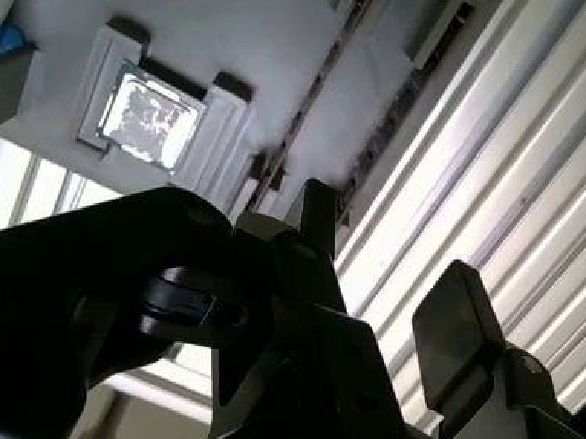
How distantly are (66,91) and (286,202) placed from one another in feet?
0.35

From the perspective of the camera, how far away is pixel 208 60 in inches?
10.62

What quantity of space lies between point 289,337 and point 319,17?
194 millimetres

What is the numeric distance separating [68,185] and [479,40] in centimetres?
20.4

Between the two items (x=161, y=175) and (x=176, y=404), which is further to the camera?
(x=176, y=404)

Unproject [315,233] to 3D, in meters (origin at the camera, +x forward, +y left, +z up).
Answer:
(0.127, -0.005, -0.003)

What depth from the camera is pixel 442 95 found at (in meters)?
0.28

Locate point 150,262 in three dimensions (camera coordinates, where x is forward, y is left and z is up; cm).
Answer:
(9.6, 2.2, -0.7)

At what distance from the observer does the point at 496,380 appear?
111mm

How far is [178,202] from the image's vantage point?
0.11 meters

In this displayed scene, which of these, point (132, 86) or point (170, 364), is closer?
point (132, 86)

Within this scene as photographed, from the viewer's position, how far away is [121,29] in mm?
261

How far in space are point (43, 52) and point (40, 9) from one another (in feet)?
0.06

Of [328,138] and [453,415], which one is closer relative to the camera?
[453,415]

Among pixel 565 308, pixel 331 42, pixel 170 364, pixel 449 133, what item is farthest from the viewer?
pixel 170 364

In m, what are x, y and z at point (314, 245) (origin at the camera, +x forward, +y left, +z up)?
(0.121, -0.004, -0.005)

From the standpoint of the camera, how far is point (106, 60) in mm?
265

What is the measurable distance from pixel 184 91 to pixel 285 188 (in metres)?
0.06

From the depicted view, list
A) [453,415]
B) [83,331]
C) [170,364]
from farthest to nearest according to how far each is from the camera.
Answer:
1. [170,364]
2. [453,415]
3. [83,331]

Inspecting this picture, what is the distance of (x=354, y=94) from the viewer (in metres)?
0.27

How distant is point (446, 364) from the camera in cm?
13.0

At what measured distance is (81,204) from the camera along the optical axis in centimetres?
31.2

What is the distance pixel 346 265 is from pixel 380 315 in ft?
0.12
